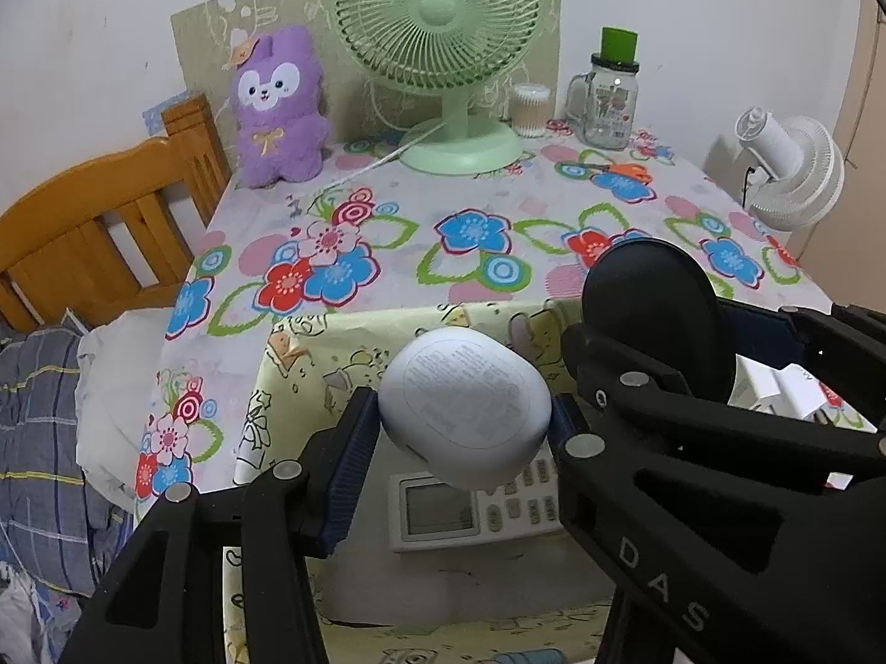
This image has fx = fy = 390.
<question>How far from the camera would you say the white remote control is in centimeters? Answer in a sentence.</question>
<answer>Measured from the camera, the white remote control is 17.1 centimeters away.</answer>
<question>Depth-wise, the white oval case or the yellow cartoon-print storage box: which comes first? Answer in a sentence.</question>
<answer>Between the white oval case and the yellow cartoon-print storage box, the one that comes first in depth is the white oval case.</answer>
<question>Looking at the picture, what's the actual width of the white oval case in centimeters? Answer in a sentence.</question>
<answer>A gripper closing on the white oval case needs an opening of about 5.1 centimeters.</answer>
